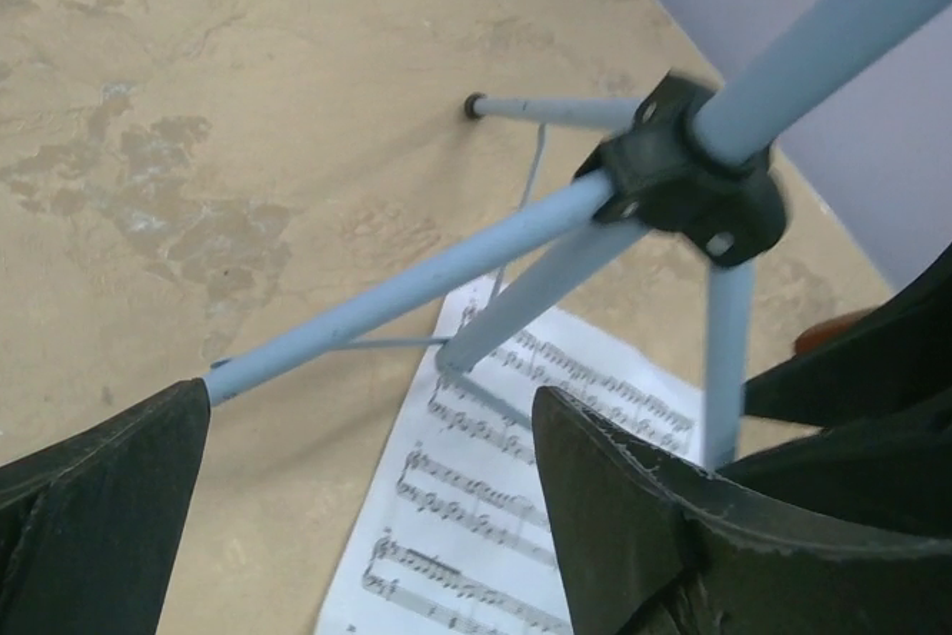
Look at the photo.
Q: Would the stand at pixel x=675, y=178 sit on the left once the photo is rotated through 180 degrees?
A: Yes.
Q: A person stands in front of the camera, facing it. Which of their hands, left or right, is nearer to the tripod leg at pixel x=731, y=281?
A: Left.
